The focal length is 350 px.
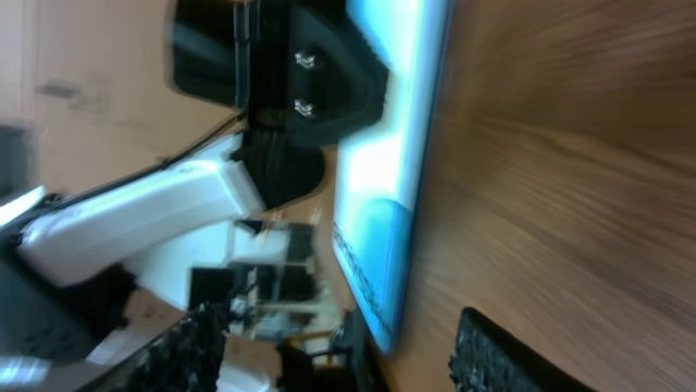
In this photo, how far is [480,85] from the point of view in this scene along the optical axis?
359mm

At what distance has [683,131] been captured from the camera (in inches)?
7.42

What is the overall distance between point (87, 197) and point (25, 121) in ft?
2.44

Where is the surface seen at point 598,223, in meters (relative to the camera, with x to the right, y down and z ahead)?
(0.164, 0.019, 0.225)

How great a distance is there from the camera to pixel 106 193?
286 millimetres

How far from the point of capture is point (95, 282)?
322 millimetres

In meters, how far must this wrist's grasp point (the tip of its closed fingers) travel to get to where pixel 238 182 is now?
0.21

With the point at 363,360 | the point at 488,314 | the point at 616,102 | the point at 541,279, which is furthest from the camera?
the point at 363,360

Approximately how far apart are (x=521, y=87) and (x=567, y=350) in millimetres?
208

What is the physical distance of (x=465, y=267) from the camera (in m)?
0.35

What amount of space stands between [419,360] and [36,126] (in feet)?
3.15

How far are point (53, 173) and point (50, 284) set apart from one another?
2.425 feet

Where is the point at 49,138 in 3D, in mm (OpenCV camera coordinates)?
(-694, -130, 821)

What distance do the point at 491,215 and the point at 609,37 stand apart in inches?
6.20

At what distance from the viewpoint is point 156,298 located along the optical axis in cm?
36.9

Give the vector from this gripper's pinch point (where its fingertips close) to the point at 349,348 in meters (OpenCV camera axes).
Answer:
(0.008, 0.203, 0.447)

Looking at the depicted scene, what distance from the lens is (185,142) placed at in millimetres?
864

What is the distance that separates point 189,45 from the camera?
8.47 inches

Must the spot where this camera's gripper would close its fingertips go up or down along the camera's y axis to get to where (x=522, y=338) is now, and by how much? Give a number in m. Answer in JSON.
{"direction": "down", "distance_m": 0.077}

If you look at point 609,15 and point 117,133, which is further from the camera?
point 117,133

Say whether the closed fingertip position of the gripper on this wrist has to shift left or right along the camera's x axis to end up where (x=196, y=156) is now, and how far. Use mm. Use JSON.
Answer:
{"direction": "left", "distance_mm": 123}

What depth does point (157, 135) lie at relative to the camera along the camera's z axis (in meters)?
0.85

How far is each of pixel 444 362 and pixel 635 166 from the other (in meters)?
0.25

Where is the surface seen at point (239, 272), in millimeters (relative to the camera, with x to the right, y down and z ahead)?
(-953, 715, 3208)

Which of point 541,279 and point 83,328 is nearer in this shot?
point 541,279

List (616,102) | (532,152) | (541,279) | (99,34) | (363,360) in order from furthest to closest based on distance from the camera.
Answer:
1. (99,34)
2. (363,360)
3. (532,152)
4. (541,279)
5. (616,102)

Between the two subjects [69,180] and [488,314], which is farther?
[69,180]
